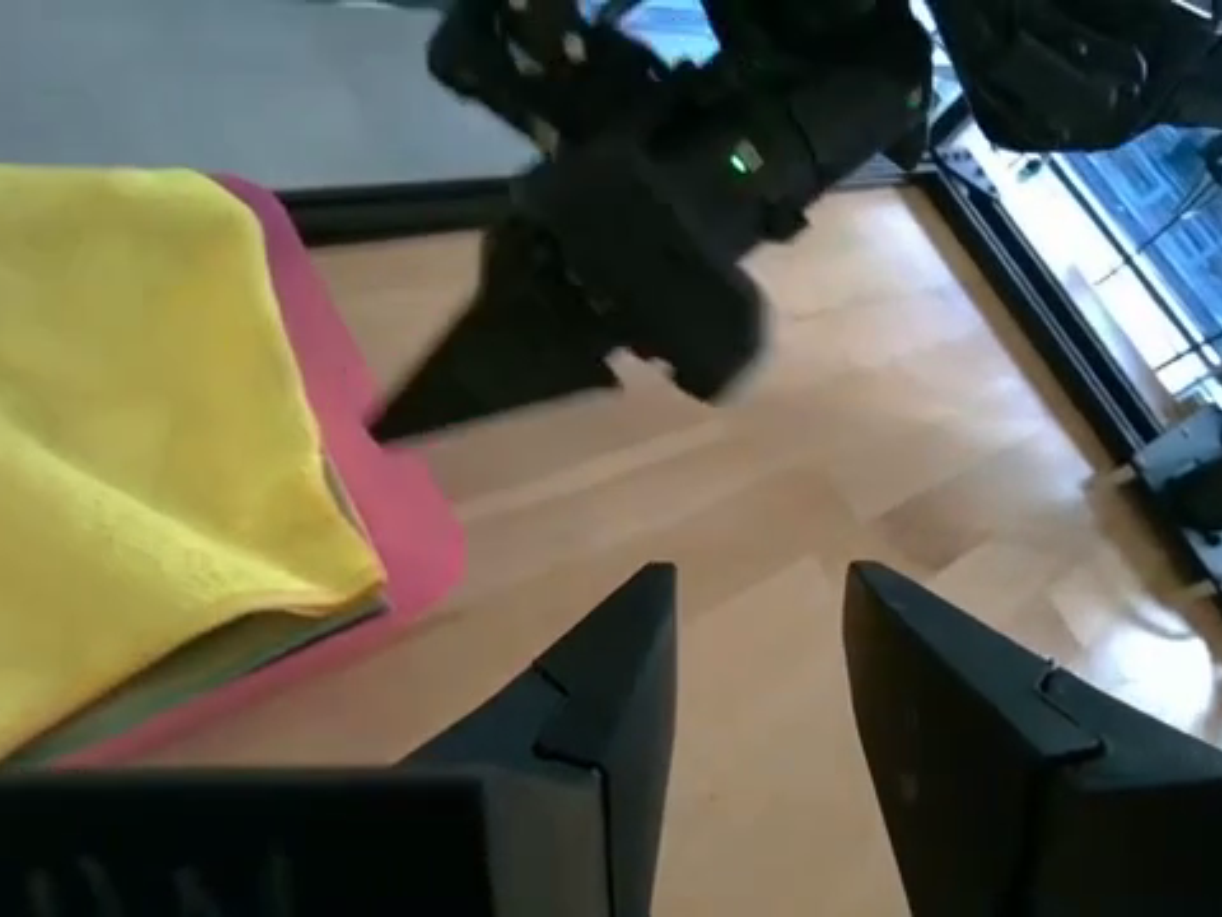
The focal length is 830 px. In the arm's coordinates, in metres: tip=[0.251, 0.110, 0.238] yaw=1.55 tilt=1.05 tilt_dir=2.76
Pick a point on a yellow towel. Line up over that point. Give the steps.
Yellow towel: at (98, 508)
Going straight down, the gripper lands at: (333, 863)
Offset right in the image ≈ -0.101 m
Offset up in the image ≈ 0.081 m
Image right, in the arm's axes = (cos(yaw), sin(yaw)) = (cos(1.55), sin(1.55)) = (0.021, 1.000)
Image up, in the arm's axes = (-sin(yaw), cos(yaw)) = (-1.000, 0.021)
Move = offset right * image right + offset up * image up = -0.101 * (0.021, 1.000) + 0.081 * (-1.000, 0.021) = (-0.083, -0.099) m
Goal = tip + move = (0.251, 0.110) + (-0.083, -0.099) = (0.168, 0.011) m
Length of the move = sqrt((-0.083)^2 + (-0.099)^2) = 0.129 m
Lined up to begin with (within 0.02 m)? 0.129 >= 0.02, so no
